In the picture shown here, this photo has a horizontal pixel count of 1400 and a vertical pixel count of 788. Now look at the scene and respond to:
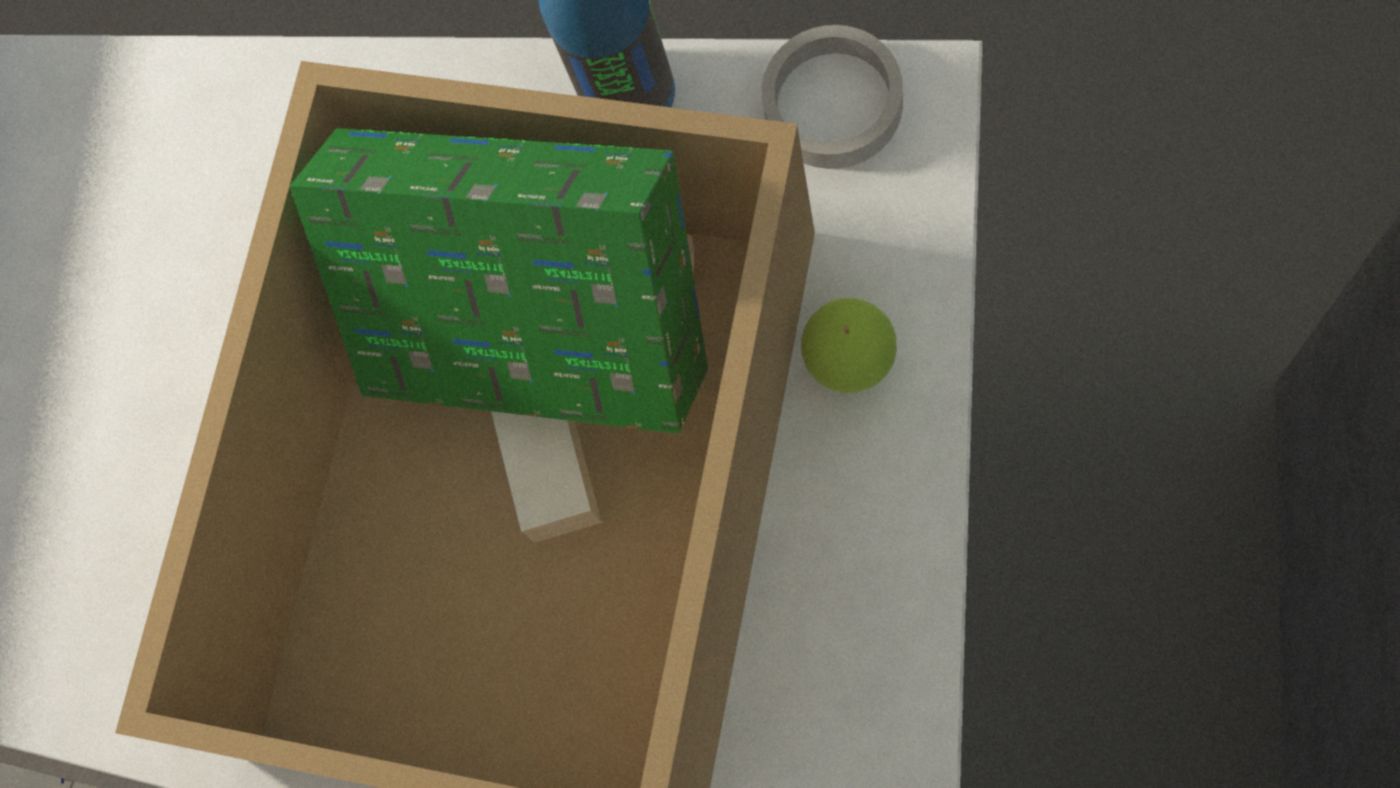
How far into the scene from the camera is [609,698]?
1043 mm

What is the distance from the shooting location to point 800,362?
1089 mm

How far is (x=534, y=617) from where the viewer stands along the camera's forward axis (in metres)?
1.06

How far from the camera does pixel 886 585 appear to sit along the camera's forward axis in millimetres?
1043

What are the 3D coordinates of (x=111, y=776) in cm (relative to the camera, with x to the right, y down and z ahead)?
(-34.8, 22.6, 99.5)

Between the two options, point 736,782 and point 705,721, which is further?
point 736,782

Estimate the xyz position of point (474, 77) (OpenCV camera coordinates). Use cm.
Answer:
(-15.7, -22.1, 117.4)

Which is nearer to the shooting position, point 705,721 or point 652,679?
point 705,721

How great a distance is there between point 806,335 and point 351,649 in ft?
1.15

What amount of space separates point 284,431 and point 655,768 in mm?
329

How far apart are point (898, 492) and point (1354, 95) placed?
1.18m

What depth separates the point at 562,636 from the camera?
1.06 meters

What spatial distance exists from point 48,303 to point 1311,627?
3.936 ft

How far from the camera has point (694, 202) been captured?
1062 mm

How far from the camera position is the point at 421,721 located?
3.456 ft

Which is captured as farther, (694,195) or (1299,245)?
(1299,245)

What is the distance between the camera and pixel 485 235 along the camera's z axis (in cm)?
93.2
